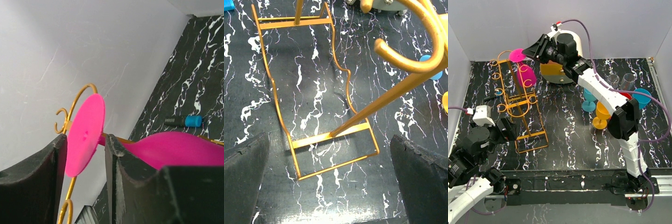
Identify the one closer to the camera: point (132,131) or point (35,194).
Point (35,194).

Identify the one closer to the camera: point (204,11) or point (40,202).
Point (40,202).

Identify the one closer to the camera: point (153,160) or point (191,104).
Point (153,160).

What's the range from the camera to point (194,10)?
59.5 centimeters.

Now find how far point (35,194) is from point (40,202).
0.7 centimeters.

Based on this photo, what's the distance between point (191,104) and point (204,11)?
26.7 centimeters.

